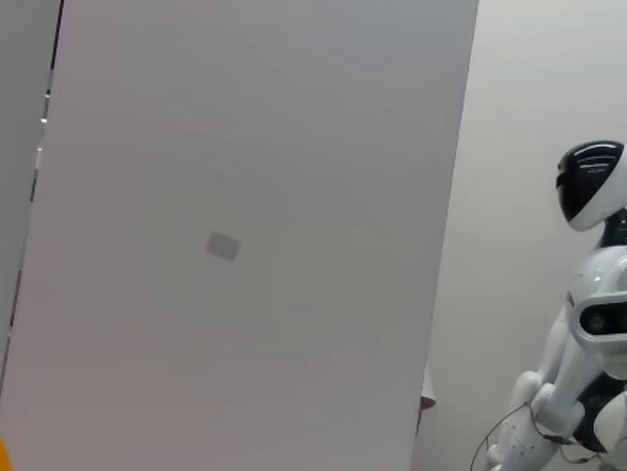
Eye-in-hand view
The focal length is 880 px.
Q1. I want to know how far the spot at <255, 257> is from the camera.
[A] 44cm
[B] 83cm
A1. B

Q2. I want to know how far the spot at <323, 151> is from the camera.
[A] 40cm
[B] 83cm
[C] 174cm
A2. B

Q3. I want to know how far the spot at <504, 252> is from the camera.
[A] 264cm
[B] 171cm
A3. A

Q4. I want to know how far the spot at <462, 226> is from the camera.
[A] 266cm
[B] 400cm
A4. A

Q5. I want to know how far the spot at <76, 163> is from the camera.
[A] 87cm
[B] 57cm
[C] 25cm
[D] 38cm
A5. A

